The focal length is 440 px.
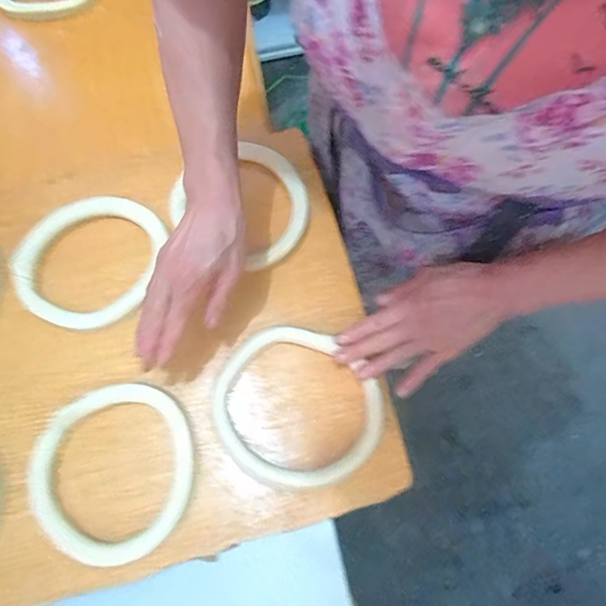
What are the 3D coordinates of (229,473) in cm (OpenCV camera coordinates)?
(-7.2, 16.6, 42.6)

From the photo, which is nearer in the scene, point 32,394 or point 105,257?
point 32,394

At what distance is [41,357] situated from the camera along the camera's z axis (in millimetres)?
463

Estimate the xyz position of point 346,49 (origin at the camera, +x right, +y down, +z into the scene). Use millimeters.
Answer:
(23, -134, 230)

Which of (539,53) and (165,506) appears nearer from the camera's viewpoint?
(539,53)

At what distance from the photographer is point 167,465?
16.60 inches

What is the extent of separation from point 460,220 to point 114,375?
387 millimetres

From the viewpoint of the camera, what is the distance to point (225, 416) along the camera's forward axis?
43.0cm

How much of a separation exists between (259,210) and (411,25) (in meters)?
0.318

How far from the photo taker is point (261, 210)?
508 mm

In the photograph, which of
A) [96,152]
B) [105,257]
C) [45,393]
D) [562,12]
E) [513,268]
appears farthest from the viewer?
[96,152]

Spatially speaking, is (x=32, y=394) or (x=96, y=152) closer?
(x=32, y=394)

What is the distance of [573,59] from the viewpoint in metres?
0.192

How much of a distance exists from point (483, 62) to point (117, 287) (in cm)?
41.5

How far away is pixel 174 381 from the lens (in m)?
0.451

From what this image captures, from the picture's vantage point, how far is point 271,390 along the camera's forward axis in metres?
0.448

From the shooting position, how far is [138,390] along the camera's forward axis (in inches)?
17.51

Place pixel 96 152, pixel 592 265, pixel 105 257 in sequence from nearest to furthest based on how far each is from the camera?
pixel 592 265
pixel 105 257
pixel 96 152

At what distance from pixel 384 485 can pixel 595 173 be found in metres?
0.314

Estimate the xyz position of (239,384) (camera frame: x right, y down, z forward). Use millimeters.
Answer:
(-65, 83, 444)

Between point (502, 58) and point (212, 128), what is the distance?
229 millimetres

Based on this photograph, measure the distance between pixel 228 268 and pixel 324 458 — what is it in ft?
0.658

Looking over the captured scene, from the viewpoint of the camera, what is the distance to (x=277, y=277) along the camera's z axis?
487 mm
